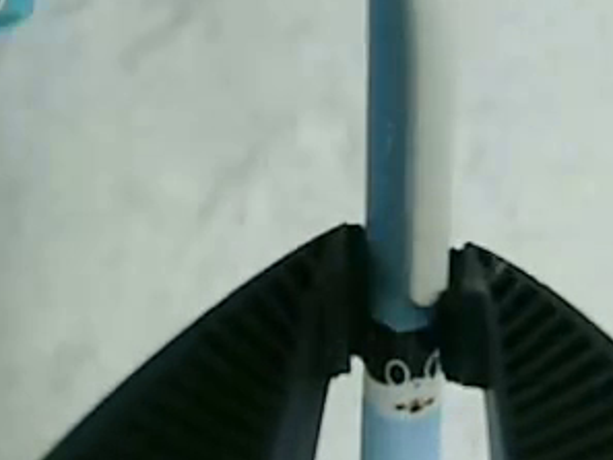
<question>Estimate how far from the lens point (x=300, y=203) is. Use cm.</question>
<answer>27.2 cm</answer>
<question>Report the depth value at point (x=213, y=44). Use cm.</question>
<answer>26.3 cm</answer>
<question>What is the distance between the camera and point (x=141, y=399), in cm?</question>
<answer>10.5 cm</answer>
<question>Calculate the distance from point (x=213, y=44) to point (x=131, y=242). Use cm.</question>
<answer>6.1 cm</answer>
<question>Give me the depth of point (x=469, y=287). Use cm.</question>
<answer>12.4 cm</answer>
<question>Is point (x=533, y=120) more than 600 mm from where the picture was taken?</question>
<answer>no</answer>
